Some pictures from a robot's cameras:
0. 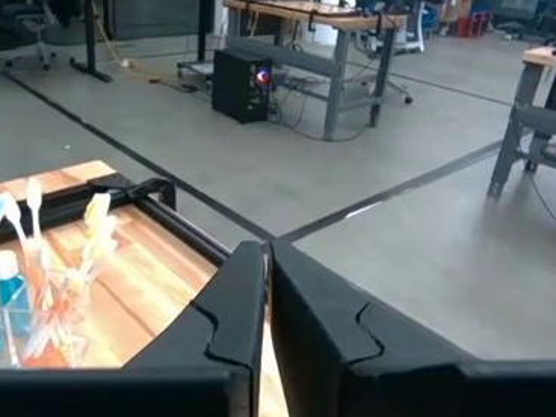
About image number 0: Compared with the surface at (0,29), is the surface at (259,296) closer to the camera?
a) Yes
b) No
a
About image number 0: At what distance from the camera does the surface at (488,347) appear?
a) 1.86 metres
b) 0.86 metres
a
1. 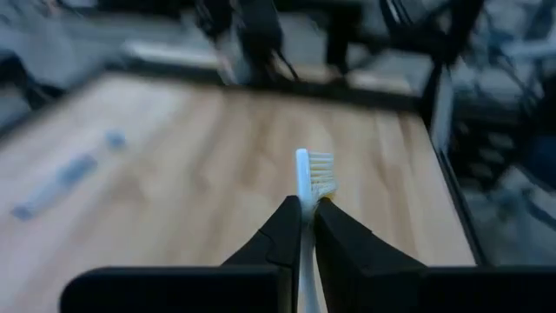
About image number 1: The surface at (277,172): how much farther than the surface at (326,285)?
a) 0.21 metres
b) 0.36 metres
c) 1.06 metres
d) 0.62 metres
b
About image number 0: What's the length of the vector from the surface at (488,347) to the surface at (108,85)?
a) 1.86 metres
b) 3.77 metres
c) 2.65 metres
b
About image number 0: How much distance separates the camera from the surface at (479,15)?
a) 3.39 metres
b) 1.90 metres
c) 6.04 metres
c
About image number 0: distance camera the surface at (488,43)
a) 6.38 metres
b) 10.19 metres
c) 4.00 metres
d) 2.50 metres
a
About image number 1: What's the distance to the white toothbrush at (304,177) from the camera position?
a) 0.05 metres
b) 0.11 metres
b
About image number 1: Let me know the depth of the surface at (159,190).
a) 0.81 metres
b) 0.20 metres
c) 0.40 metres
c
